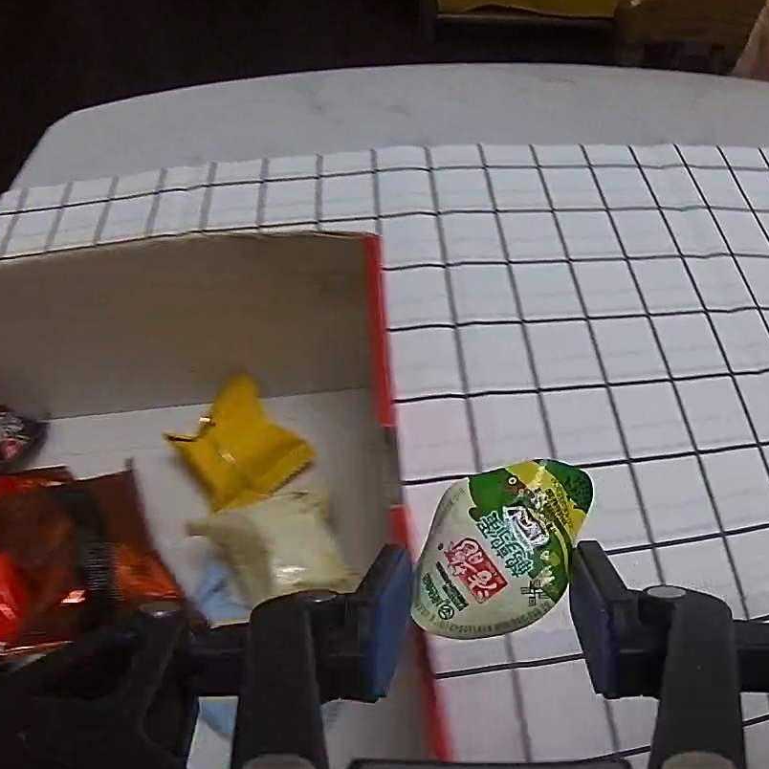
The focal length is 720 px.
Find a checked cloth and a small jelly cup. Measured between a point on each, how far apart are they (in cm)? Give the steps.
Checked cloth: at (737, 328), depth ≈ 41.5 cm
Small jelly cup: at (503, 553), depth ≈ 14.7 cm
Difference across the image ≈ 16.4 cm
Depth difference = 41.5 − 14.7 = 26.8 cm
Straight-line distance = √(difference across the image² + depth difference²) = √(16.4² + 26.8²) = 31.4 cm
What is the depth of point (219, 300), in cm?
29.6
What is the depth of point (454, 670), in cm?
28.8
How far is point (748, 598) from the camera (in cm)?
31.7
